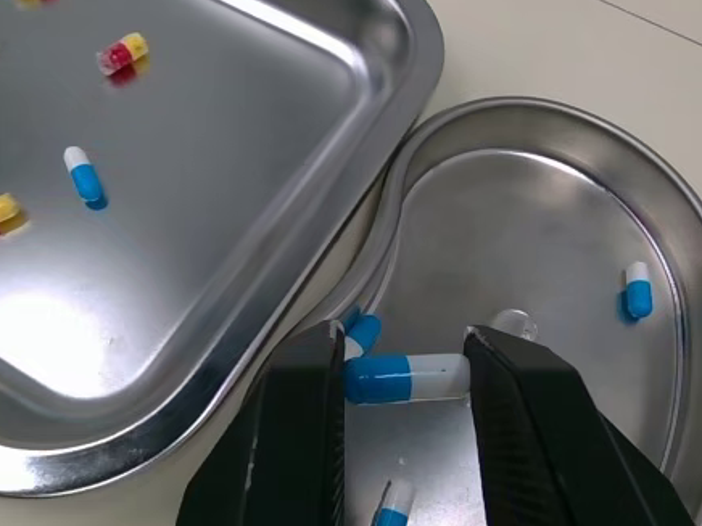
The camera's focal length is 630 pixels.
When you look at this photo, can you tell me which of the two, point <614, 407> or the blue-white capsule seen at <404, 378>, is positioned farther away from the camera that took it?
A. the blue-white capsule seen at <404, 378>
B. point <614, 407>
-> B
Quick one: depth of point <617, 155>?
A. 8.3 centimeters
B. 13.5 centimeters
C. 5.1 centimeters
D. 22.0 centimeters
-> D
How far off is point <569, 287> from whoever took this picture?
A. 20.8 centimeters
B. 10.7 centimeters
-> A
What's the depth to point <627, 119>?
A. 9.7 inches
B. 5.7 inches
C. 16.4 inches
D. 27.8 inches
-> A
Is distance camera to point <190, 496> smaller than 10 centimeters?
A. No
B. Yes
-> B
